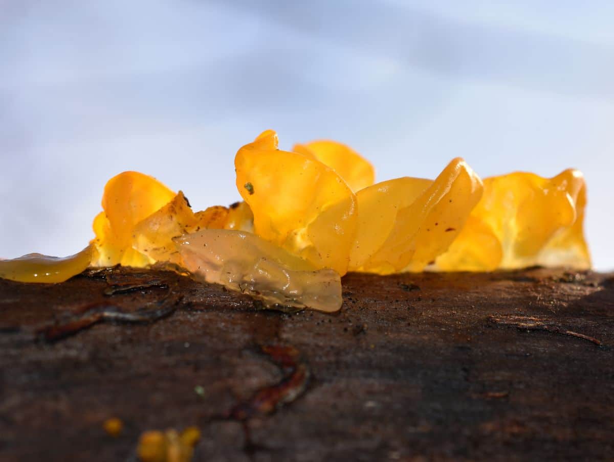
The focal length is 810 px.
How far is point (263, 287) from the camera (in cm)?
6.3
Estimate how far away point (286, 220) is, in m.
0.068
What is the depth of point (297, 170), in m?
0.066
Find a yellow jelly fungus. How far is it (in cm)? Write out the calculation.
Location: (259, 270)
Edge pixels: (174, 239), (340, 297)
Apparent size = √((340 - 174)² + (297 - 239)²) = 176 px
Physical size ≈ 1.4 cm
Depth = focal length · physical size / apparent size = 810 · 1.4 / 176 = 6.4 cm
